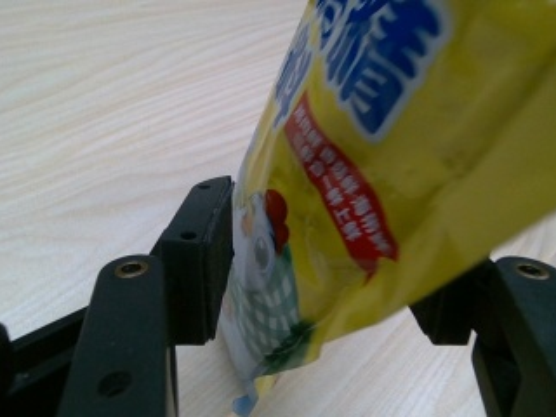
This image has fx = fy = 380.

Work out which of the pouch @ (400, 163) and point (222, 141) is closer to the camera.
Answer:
The pouch @ (400, 163).
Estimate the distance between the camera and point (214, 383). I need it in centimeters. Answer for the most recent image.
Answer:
Around 15.9 cm.
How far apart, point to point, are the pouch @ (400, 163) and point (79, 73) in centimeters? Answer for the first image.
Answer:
Around 26.7 cm.
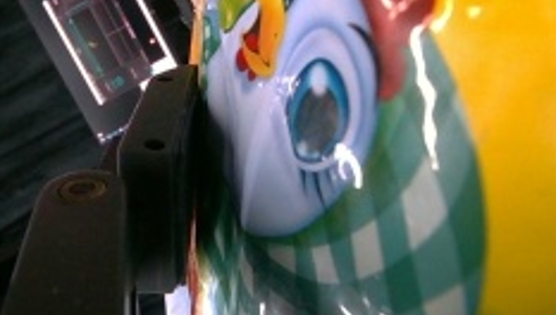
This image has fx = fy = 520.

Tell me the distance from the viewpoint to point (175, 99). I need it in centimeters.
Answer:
Around 10.6 cm.
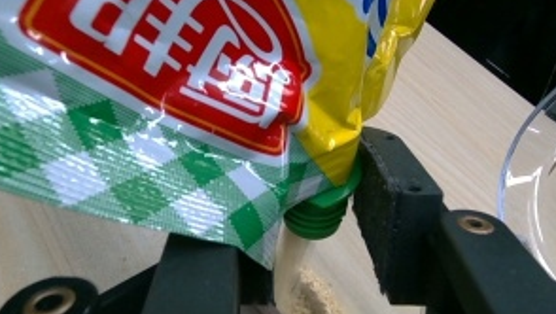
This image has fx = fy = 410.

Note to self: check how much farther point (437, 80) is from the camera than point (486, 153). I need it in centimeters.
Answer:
Around 7.0 cm.
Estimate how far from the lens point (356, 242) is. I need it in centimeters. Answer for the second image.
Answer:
Around 6.8 cm.
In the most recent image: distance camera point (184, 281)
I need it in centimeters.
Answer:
Around 6.2 cm.
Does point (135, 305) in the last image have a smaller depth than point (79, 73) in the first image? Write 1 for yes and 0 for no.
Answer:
1
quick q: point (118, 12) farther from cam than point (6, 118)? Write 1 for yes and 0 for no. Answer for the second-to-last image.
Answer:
0
